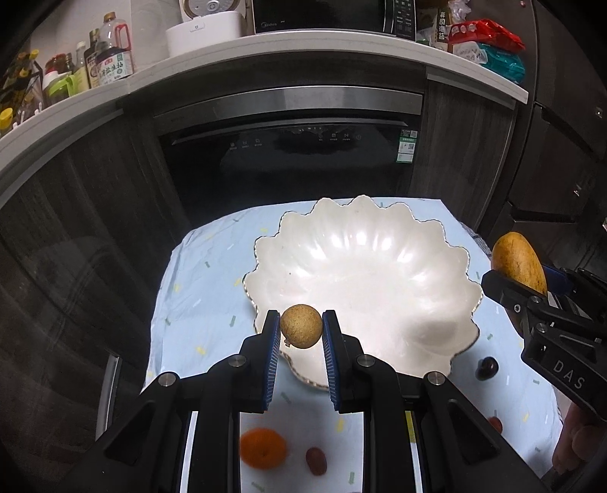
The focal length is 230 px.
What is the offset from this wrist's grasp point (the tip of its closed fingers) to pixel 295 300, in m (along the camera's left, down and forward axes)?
(0.007, 0.019, 0.163)

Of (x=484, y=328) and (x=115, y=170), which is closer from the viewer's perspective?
(x=484, y=328)

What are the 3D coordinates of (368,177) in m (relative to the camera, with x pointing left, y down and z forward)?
(-0.161, -0.192, 0.516)

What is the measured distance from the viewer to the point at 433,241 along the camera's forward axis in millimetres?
298

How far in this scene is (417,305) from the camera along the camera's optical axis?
0.916 ft

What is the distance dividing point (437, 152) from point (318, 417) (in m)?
0.588

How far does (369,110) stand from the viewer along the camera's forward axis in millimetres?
395

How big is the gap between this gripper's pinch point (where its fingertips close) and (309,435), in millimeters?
159

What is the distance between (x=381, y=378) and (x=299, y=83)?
46.7 cm

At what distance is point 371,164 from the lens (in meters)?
0.489

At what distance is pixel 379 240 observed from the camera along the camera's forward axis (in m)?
0.342

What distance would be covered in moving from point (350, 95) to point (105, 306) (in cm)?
59.6

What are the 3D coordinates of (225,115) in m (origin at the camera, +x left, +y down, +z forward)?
(0.151, -0.286, 0.384)

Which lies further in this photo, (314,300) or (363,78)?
(363,78)

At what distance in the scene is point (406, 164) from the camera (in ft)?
1.592

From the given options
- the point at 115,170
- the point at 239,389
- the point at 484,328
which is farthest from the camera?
the point at 115,170

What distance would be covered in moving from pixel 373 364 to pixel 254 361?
4.2 cm

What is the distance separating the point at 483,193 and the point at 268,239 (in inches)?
26.48

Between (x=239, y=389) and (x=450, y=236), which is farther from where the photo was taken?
(x=450, y=236)

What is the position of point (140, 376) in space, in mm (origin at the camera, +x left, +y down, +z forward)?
(328, 241, 346)

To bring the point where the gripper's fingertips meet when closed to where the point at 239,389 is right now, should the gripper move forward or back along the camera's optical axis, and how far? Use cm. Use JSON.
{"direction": "back", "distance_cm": 6.5}

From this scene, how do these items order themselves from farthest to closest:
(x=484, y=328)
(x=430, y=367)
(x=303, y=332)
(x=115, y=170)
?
(x=115, y=170)
(x=484, y=328)
(x=430, y=367)
(x=303, y=332)

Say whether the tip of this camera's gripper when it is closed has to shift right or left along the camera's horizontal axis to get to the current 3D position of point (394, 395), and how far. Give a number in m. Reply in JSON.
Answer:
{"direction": "right", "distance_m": 0.027}

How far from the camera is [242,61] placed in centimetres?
30.3

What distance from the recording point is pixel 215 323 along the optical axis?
0.920ft

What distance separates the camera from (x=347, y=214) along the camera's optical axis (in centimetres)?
34.4

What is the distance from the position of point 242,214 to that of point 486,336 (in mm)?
465
